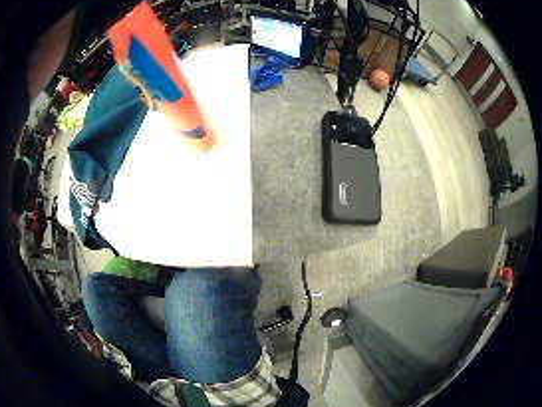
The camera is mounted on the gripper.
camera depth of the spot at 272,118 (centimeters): 19.7
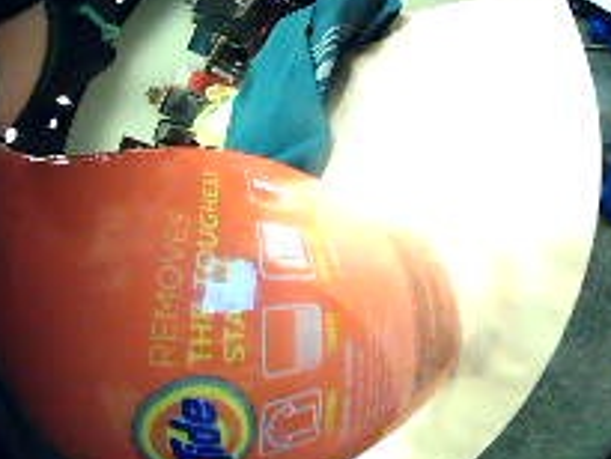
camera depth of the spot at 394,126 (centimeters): 15.3
